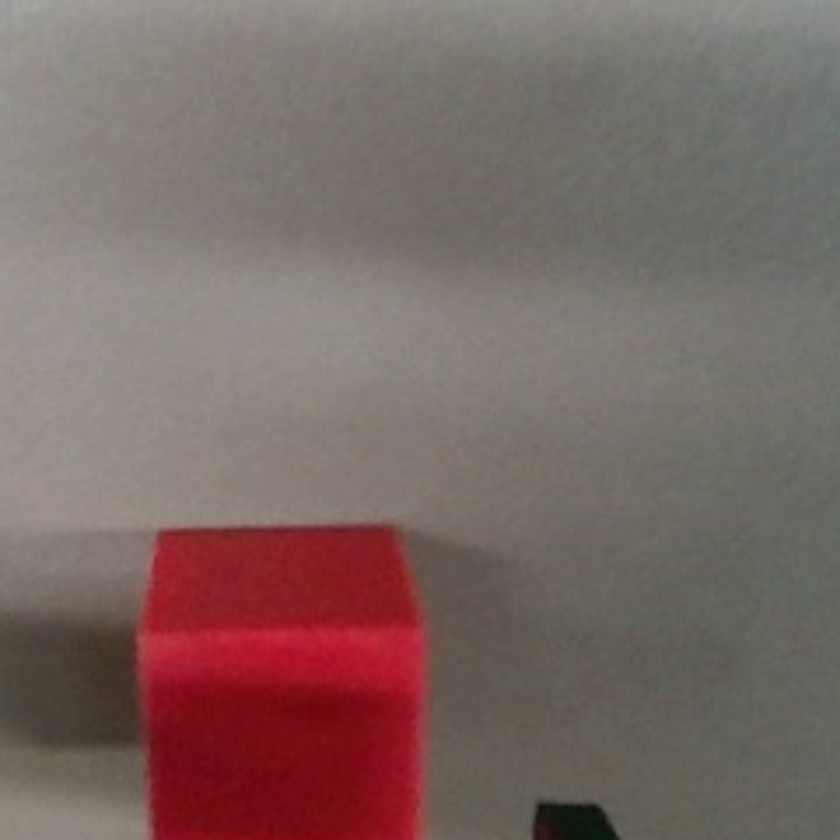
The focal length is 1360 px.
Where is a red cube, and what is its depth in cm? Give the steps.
Location: (285, 649)
Edge pixels: (145, 703), (422, 697)
Size in pixels = √((422 - 145)² + (703 - 697)²) = 277 px
True size ≈ 3.2 cm
Distance from the camera = focal length × true size / size in pixels = 1360 × 3.2 / 277 = 15.7 cm
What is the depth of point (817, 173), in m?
0.170
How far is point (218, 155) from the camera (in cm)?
17.3
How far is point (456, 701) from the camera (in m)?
0.191
